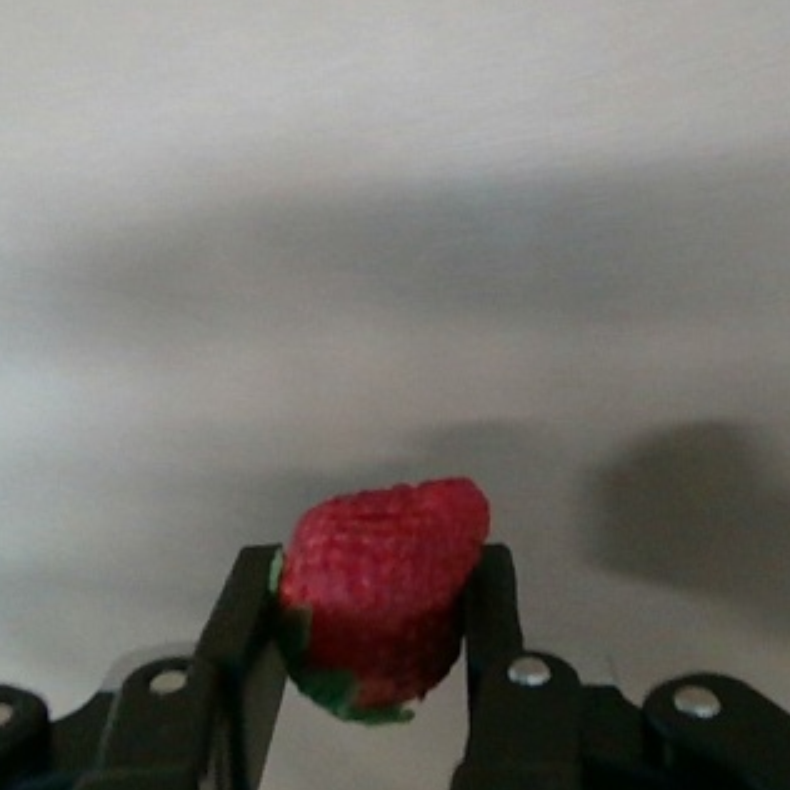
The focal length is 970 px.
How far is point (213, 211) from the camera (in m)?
0.241
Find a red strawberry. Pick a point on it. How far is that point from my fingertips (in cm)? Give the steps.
Where the fingertips would meet: pixel (375, 606), depth ≈ 16.4 cm
Red strawberry: pixel (386, 588), depth ≈ 14.1 cm
Forward = object depth − fingertip depth = 14.1 − 16.4 = -2.3 cm
Right of the fingertips ≈ 0.3 cm
Down from the fingertips ≈ -1.1 cm
Distance = √(forward² + right² + down²) = √((-2.3)² + 0.3² + (-1.1)²) = 2.6 cm
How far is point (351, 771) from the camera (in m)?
0.236
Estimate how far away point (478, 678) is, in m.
0.123
